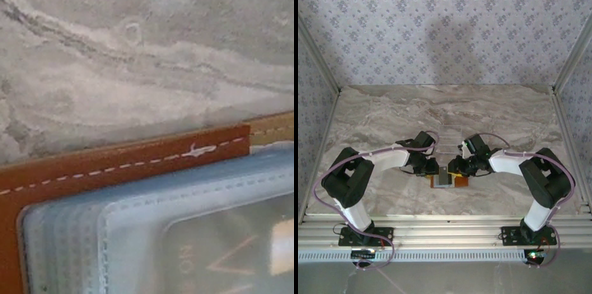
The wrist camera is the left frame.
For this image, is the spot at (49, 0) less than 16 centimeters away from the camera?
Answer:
yes
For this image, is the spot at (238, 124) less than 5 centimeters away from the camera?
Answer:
no
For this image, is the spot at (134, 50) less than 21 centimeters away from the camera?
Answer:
yes
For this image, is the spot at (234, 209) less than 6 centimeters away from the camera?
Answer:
no
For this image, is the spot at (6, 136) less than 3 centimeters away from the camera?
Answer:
no
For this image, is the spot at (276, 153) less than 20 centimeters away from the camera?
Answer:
yes
